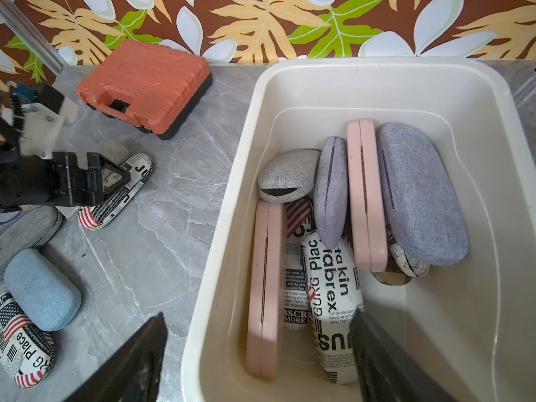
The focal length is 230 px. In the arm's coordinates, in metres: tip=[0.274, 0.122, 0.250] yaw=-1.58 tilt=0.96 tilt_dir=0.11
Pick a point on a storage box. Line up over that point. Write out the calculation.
Storage box: pixel (481, 320)
Going straight down, the gripper lands at: (276, 328)
Gap right in the picture ≈ 0.160 m
Gap up in the picture ≈ 0.006 m
Picture right, in the arm's axes = (cos(yaw), sin(yaw)) = (cos(-1.58), sin(-1.58)) = (-0.009, -1.000)
Picture up, in the arm's axes = (-sin(yaw), cos(yaw)) = (1.000, -0.009)
Move = gap right × picture right + gap up × picture up = 0.160 × (-0.009, -1.000) + 0.006 × (1.000, -0.009) = (0.005, -0.160) m
Goal = tip + move = (0.274, 0.122) + (0.005, -0.160) = (0.279, -0.038) m
Distance to move = √(0.005² + (-0.160)²) = 0.160 m
Lined up to begin with (within 0.02 m)? 0.160 ≥ 0.02, so no
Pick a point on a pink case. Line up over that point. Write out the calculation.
Pink case: pixel (367, 214)
Going straight down, the gripper lands at: (276, 328)
Gap right in the picture ≈ 0.097 m
Gap up in the picture ≈ 0.095 m
Picture right, in the arm's axes = (cos(yaw), sin(yaw)) = (cos(-1.58), sin(-1.58)) = (-0.009, -1.000)
Picture up, in the arm's axes = (-sin(yaw), cos(yaw)) = (1.000, -0.009)
Move = gap right × picture right + gap up × picture up = 0.097 × (-0.009, -1.000) + 0.095 × (1.000, -0.009) = (0.094, -0.098) m
Goal = tip + move = (0.274, 0.122) + (0.094, -0.098) = (0.368, 0.024) m
Distance to move = √(0.094² + (-0.098)²) = 0.136 m
Lined up to begin with (within 0.02 m)? 0.136 ≥ 0.02, so no
